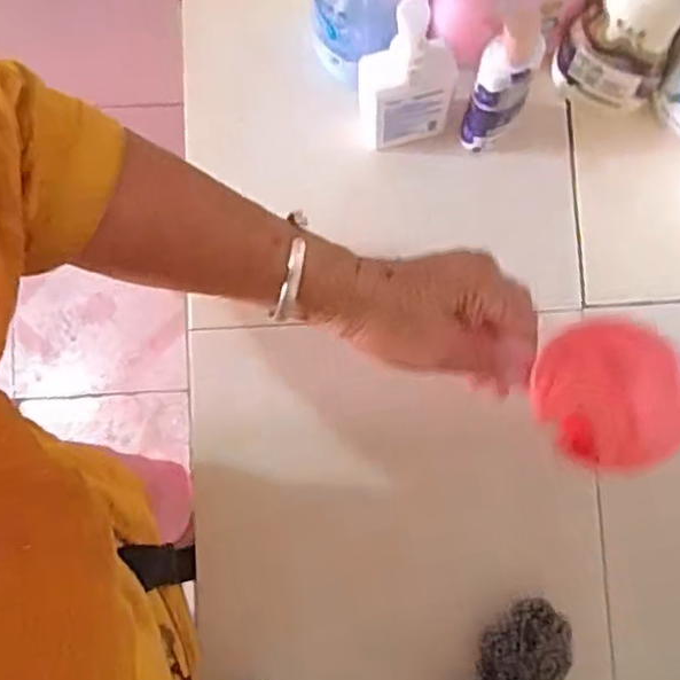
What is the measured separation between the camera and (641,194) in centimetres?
57.5

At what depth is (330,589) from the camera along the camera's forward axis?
21.32 inches

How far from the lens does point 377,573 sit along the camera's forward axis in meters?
0.541

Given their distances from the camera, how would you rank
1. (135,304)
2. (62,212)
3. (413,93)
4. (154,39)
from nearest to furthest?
(62,212) < (413,93) < (154,39) < (135,304)

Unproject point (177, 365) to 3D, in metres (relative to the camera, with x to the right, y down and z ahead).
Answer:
(-0.288, 0.046, 1.326)

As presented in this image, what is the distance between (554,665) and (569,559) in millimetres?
74

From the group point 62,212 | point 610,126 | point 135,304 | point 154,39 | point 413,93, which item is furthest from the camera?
point 135,304

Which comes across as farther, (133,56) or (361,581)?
(133,56)

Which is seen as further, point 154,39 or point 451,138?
point 154,39

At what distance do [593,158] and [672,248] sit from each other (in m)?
0.094

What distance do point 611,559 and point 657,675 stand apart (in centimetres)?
8.9

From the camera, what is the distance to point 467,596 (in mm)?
539

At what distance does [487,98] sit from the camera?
500mm

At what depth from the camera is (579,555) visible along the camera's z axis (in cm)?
52.1

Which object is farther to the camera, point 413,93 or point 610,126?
point 610,126

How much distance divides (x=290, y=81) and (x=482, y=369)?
337 millimetres

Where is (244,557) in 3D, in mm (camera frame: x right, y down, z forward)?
(-69, 158, 536)

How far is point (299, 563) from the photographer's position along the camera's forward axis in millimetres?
539

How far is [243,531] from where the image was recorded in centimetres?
53.7

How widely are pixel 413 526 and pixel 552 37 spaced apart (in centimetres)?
37.2

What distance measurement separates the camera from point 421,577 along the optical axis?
0.540m

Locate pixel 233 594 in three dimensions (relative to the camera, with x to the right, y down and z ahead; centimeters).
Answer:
(-7.7, 18.5, 53.4)

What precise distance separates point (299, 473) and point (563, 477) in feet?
0.633
